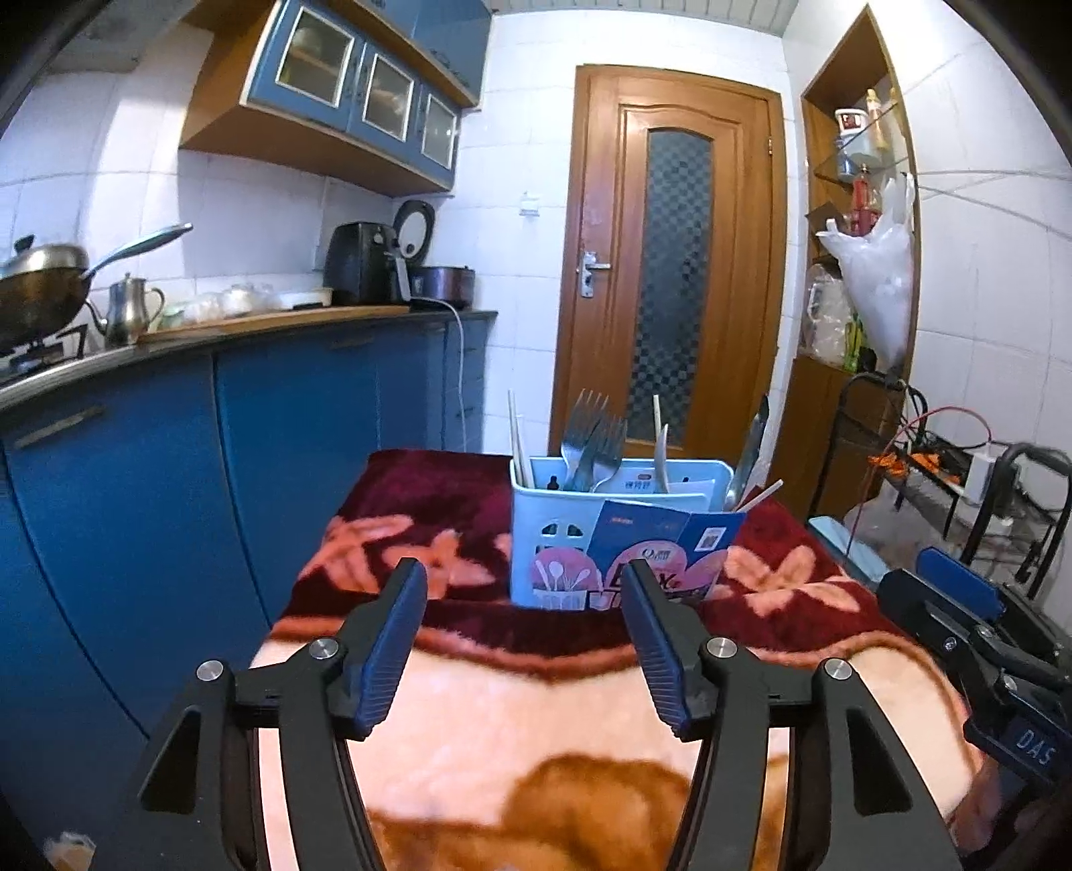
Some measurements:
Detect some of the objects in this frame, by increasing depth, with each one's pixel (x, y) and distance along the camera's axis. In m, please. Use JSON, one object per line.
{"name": "blue plastic cutlery basket", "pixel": [543, 518], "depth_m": 0.292}
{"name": "metal fork", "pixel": [588, 410], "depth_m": 0.319}
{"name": "metal fork", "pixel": [601, 457], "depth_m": 0.328}
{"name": "blue wall cabinet", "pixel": [299, 414], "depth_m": 0.713}
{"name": "black air fryer", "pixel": [359, 269], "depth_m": 1.061}
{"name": "blue wall cabinet", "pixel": [410, 359], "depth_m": 1.091}
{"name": "blue wall cabinet", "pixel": [433, 149], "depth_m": 1.212}
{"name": "wooden door", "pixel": [673, 266], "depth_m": 1.359}

